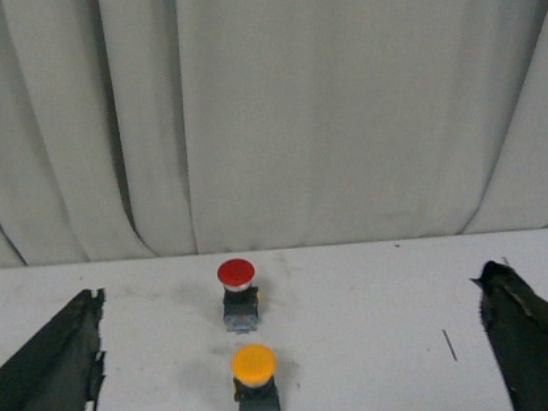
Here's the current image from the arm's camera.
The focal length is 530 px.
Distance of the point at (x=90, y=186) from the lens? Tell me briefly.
About 56.1 cm.

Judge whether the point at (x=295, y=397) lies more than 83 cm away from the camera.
no

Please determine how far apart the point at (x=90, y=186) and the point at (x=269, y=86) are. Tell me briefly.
My estimate is 22.6 cm.

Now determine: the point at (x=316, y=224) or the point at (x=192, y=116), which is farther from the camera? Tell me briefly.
The point at (x=316, y=224), I'd say.

